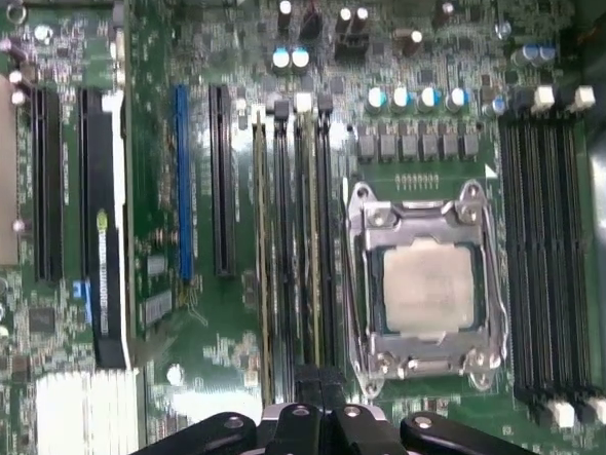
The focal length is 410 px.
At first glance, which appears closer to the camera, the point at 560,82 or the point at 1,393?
the point at 1,393

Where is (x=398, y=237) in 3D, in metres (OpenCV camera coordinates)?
(0.045, 0.005, 0.196)

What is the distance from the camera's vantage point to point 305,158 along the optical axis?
0.650 ft

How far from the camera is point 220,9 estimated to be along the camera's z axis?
0.200 meters

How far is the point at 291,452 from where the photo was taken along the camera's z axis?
89 millimetres

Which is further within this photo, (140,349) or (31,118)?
(31,118)

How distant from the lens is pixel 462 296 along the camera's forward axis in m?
0.196

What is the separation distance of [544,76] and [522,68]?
0.042ft

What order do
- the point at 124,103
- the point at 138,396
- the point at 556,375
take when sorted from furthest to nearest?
the point at 556,375 → the point at 138,396 → the point at 124,103

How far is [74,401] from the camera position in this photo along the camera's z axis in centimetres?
17.6

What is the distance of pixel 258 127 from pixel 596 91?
0.564 ft

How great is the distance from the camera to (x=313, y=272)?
0.196 metres

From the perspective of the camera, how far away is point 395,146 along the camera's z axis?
0.202 meters

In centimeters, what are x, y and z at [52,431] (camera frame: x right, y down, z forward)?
(-11.0, 9.0, 17.4)

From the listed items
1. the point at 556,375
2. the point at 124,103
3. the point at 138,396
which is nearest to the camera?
the point at 124,103

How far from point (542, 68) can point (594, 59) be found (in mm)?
23

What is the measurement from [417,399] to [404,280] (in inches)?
2.32

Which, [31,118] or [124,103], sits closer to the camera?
[124,103]

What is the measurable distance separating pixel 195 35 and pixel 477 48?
143mm

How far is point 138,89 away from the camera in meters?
0.132

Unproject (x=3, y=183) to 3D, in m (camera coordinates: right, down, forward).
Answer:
(-0.135, -0.020, 0.178)

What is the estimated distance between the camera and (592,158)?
0.212m

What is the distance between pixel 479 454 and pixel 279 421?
49 millimetres
